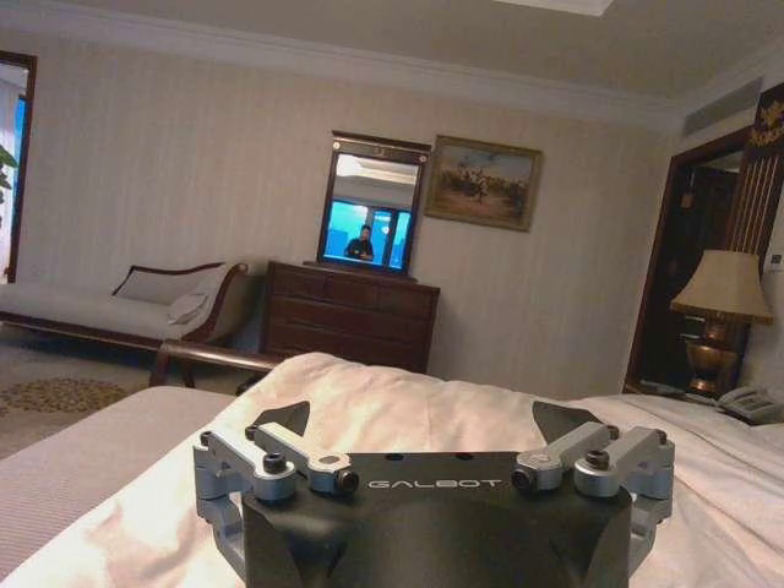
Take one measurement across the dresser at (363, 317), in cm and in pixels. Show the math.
True size ≈ 109.9 cm
Endpoints: (265, 306), (432, 326)
Size in pixels = √((432 − 265)² + (326 − 306)²) = 168 px
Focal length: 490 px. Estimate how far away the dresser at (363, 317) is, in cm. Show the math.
Depth = focal length × true size ÷ size in pixels = 490 × 109.9 ÷ 168 = 320.5 cm
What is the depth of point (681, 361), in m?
3.272
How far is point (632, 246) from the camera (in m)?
3.593
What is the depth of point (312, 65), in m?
3.530
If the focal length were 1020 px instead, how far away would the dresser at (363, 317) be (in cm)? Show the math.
Depth = focal length × true size ÷ size in pixels = 1020 × 109.9 ÷ 168 = 667.2 cm
